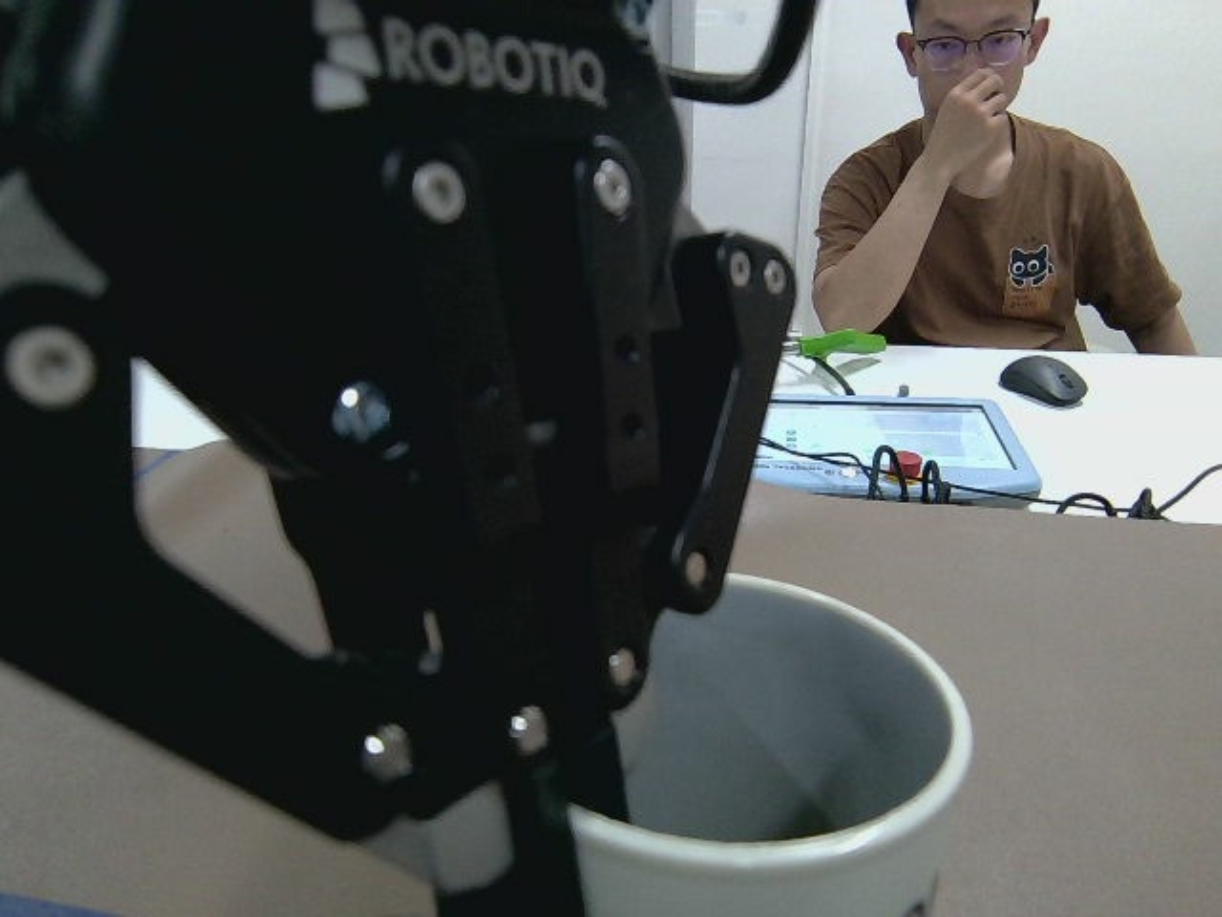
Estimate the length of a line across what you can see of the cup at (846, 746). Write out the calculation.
Real span ~ 5.3 cm
Edges: (623, 746), (970, 746)
Span in pixels = 970 - 623 = 347 px
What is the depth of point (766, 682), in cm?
16.9
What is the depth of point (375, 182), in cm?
9.6
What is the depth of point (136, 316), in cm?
8.8
